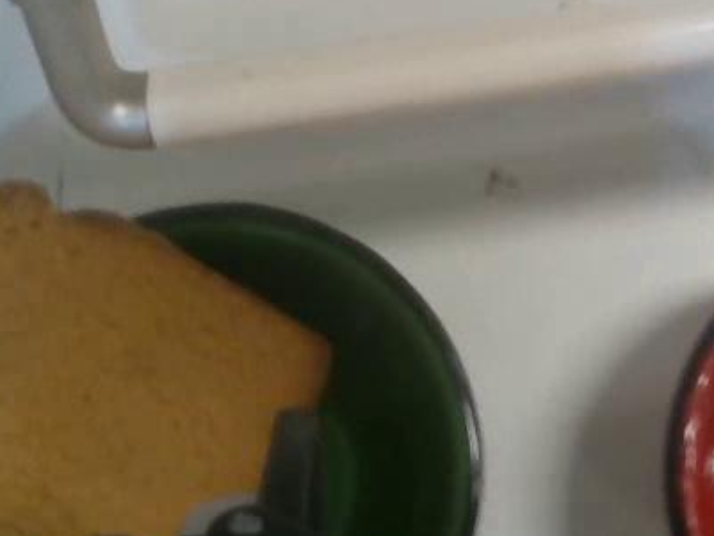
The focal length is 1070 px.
| the spot at (531,269) camera depth | 0.377 m. |
| nearest to cam (the spot at (333,157)|the small dark green plate seen at (403,406)) | The small dark green plate seen at (403,406). |
| depth reading for the spot at (641,4) | 0.268 m. |
| camera depth of the spot at (305,70) | 0.264 m. |
| nearer of the spot at (511,118) and the spot at (426,394) | The spot at (426,394). |
| the spot at (230,463) range from camera | 0.330 m. |
| true distance the spot at (531,269) to the small dark green plate seen at (403,406) | 0.081 m. |
